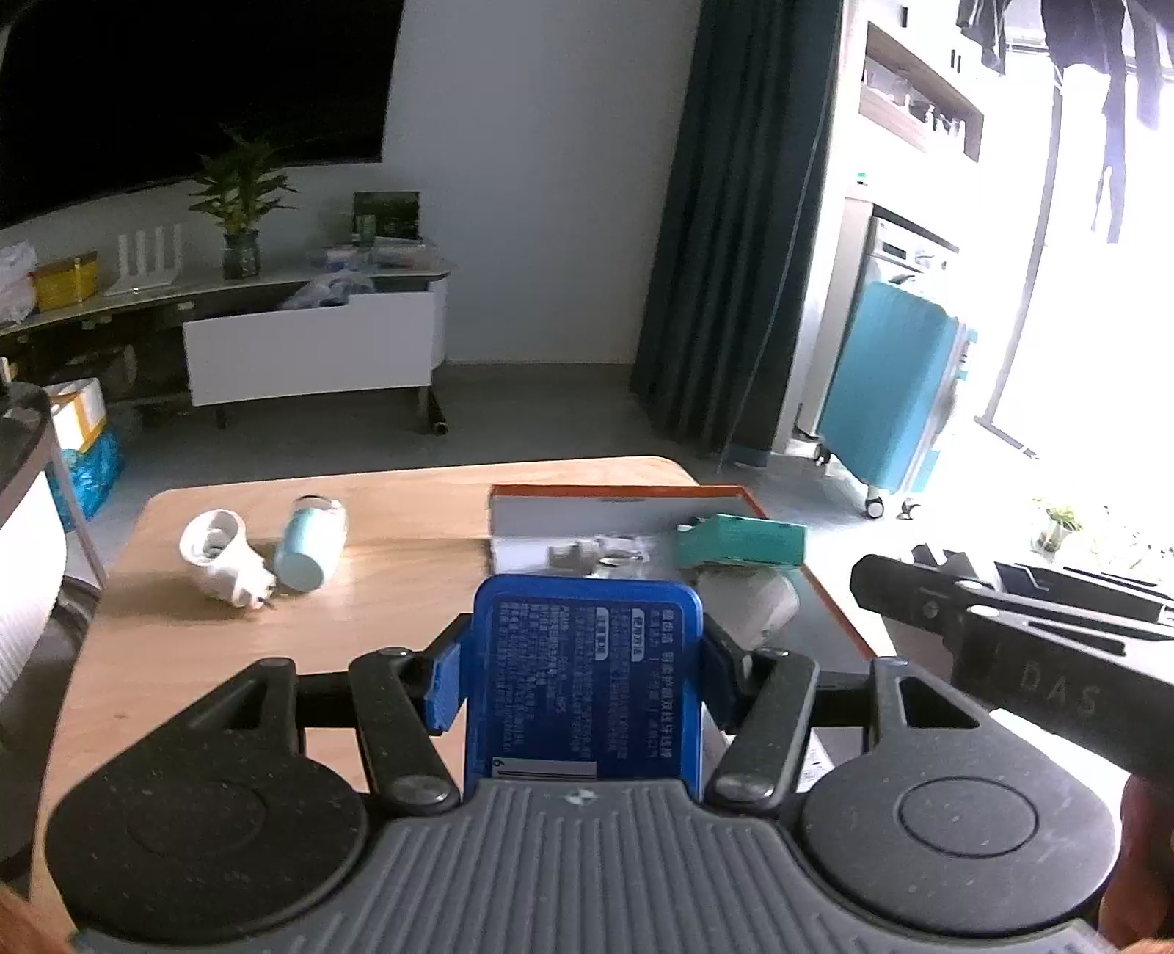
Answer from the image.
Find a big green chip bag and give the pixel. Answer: not in the image
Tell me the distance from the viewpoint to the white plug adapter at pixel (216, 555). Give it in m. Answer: 0.319
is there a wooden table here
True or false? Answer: true
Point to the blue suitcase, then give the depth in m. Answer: (893, 395), 1.247 metres
